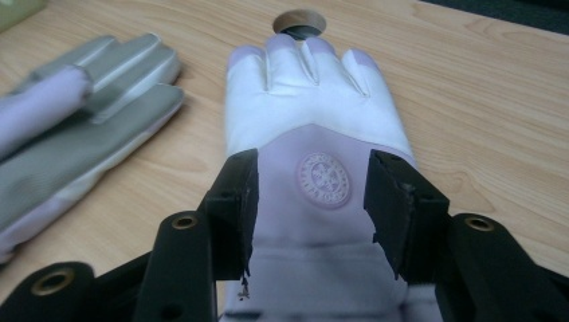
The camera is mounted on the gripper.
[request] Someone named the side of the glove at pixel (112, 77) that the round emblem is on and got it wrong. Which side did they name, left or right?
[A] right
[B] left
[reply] B
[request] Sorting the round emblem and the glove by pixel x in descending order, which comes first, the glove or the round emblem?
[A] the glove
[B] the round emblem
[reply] B
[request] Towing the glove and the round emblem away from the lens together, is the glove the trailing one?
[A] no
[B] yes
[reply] A
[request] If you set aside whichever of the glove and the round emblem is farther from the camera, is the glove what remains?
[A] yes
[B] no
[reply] B
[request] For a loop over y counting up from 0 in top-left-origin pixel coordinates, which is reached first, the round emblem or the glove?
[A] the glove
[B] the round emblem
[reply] A
